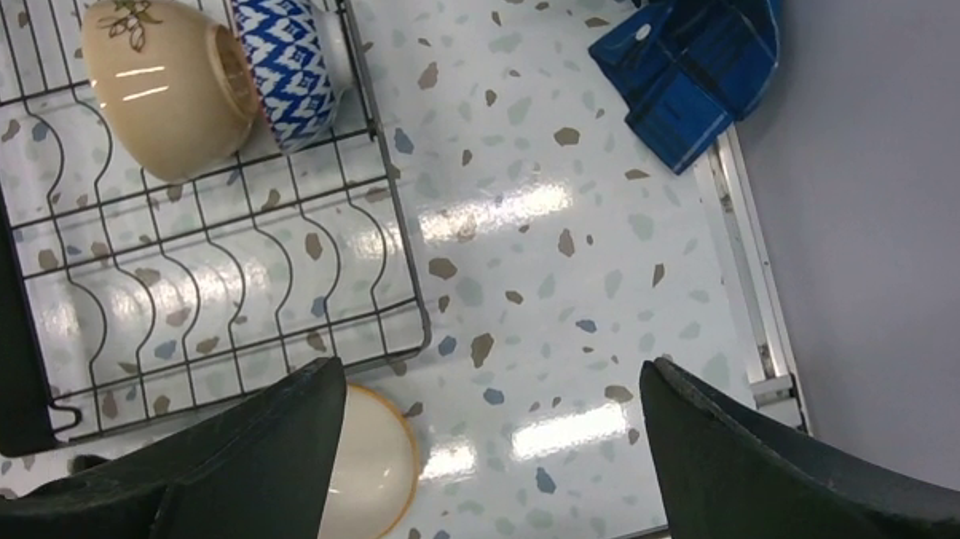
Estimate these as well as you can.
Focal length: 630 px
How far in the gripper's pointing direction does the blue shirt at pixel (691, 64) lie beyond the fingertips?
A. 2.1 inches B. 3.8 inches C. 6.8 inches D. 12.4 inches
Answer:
D
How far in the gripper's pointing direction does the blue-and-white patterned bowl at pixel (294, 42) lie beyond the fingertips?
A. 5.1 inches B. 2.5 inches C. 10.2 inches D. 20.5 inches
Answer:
C
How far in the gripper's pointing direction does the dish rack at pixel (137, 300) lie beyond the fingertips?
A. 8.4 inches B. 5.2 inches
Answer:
A
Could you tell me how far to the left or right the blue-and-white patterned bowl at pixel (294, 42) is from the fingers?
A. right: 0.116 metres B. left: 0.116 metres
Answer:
B
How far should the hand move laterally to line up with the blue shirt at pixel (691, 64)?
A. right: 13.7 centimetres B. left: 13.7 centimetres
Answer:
A
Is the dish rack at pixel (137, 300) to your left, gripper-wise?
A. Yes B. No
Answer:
A
